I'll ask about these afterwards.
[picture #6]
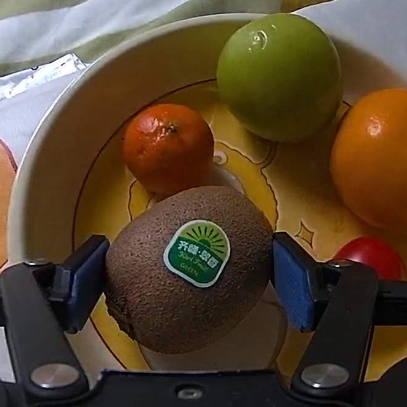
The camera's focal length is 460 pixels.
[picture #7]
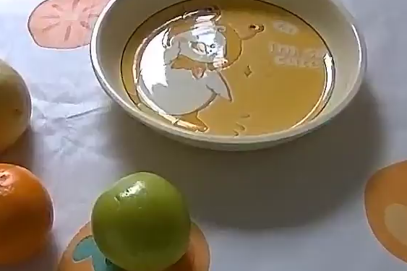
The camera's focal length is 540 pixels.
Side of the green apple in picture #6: right.
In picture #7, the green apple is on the left.
